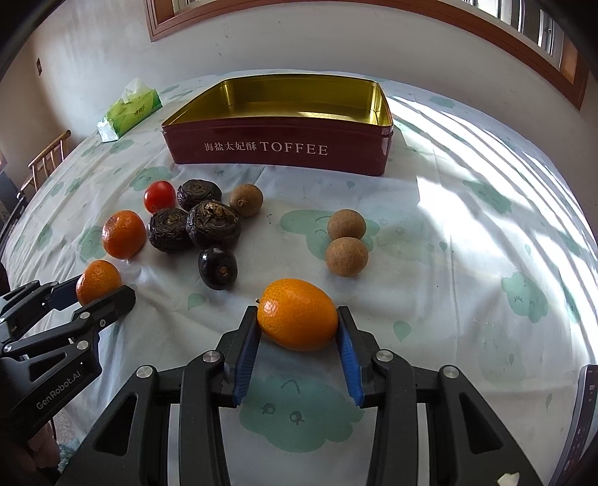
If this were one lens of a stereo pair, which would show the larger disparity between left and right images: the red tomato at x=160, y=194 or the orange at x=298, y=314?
the orange
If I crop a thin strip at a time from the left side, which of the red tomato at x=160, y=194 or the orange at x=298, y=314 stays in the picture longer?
the orange
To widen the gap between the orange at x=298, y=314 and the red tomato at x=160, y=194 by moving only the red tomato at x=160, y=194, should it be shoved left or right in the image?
left
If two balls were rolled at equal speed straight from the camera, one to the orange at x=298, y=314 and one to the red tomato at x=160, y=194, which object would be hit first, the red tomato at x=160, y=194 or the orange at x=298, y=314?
the orange
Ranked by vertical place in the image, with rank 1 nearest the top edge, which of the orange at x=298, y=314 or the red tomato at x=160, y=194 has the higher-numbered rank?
the orange
